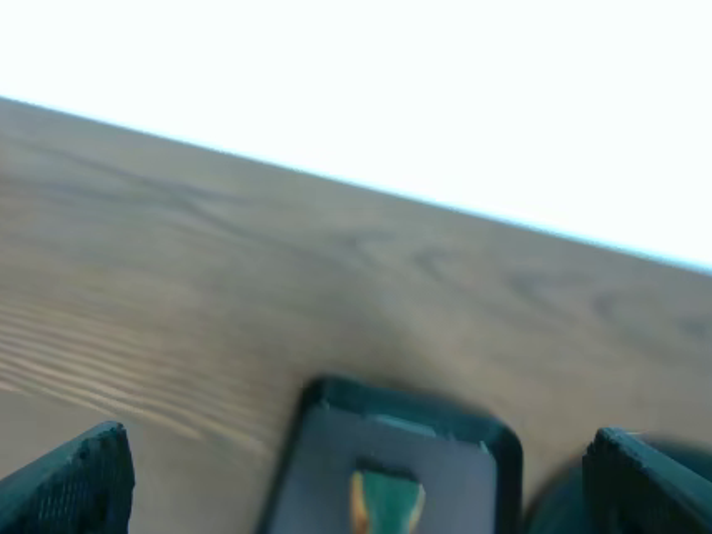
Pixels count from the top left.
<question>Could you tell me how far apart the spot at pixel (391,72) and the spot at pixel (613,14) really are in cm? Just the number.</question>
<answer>20.5</answer>
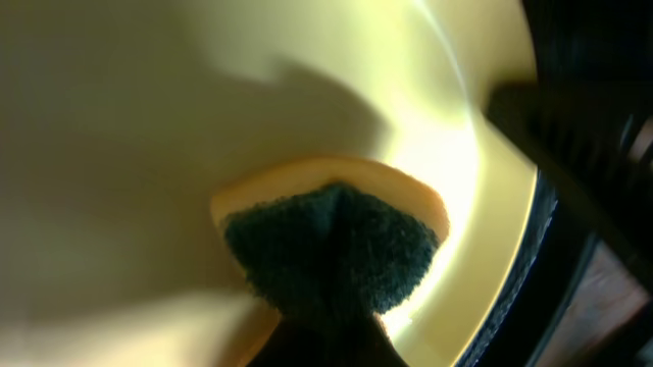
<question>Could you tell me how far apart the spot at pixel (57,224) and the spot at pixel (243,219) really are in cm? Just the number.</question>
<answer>3.8</answer>
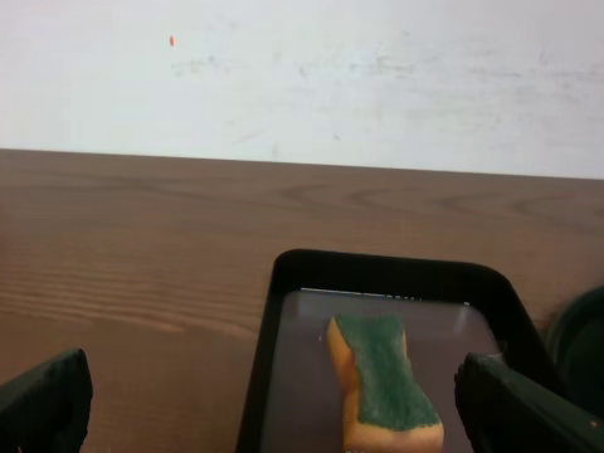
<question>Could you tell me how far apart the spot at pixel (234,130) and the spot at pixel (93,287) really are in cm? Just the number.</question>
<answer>31.4</answer>
